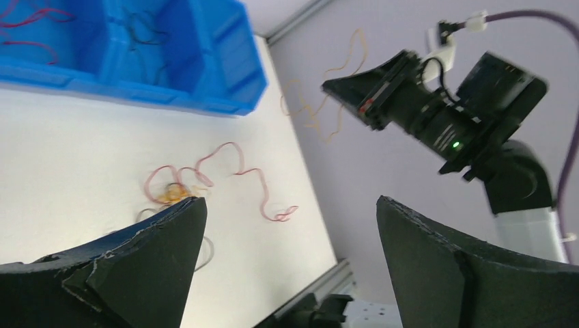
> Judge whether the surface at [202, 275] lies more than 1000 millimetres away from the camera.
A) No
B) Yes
A) No
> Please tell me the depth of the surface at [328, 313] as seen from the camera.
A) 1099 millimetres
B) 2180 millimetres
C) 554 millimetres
C) 554 millimetres
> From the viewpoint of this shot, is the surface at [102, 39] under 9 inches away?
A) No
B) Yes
A) No
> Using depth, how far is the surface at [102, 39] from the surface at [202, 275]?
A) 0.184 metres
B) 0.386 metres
B) 0.386 metres
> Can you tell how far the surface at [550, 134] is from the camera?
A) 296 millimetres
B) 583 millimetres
B) 583 millimetres
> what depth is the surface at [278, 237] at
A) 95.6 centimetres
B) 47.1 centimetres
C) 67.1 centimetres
C) 67.1 centimetres
